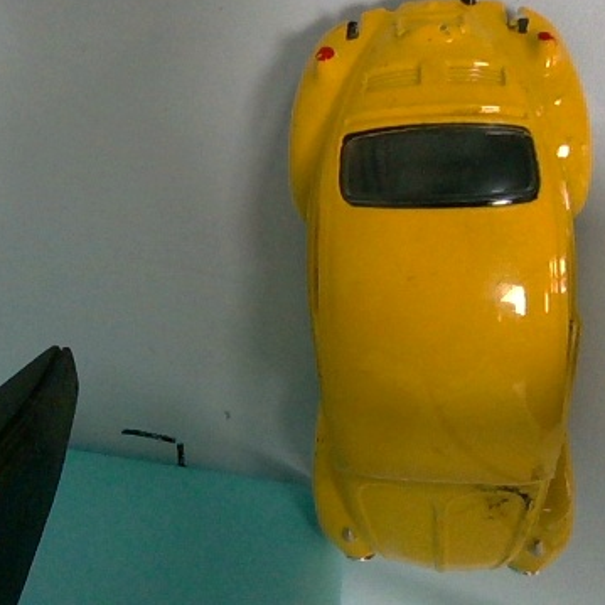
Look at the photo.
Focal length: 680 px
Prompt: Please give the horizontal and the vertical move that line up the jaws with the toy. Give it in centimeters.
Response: 1 centimetre to the right, 2 centimetres up.

